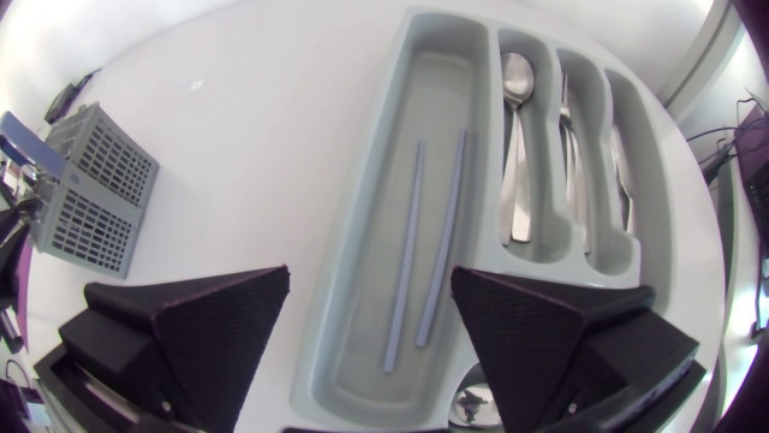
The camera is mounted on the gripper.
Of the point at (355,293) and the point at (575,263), the point at (355,293) is lower.
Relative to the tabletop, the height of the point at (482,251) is 46 millimeters.
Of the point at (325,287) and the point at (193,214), the point at (193,214) is lower.
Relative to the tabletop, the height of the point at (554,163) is 24 millimeters.
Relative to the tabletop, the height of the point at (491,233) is 47 millimeters.
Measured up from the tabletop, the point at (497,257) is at 46 millimeters.
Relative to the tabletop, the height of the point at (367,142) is 50 millimeters.
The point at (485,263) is 45 millimeters above the tabletop.
